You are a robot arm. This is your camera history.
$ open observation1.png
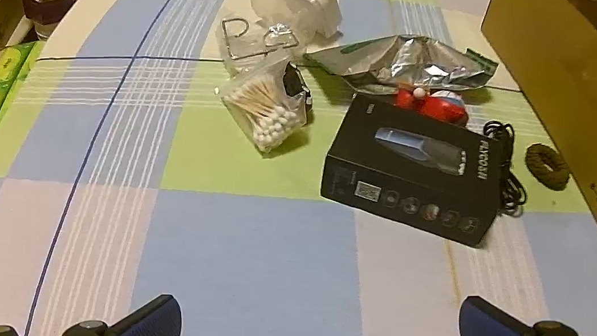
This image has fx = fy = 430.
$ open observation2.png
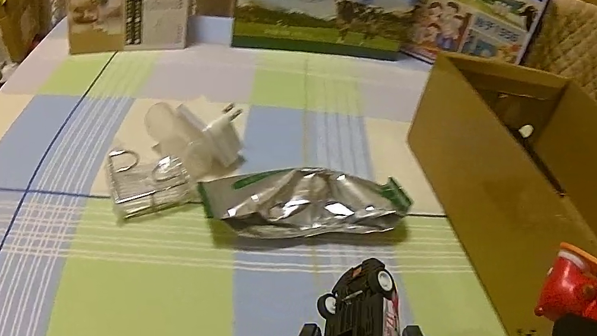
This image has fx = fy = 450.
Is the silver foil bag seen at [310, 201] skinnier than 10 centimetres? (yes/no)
yes

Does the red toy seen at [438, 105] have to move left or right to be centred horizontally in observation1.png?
left

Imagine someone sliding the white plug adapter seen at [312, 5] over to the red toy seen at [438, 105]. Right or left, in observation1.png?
right

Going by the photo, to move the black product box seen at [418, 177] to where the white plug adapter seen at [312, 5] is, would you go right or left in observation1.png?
left

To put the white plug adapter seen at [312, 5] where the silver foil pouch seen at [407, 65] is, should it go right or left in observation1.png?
right

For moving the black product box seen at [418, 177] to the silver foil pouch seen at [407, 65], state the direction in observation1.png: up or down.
up

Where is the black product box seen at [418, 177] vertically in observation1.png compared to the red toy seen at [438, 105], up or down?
down

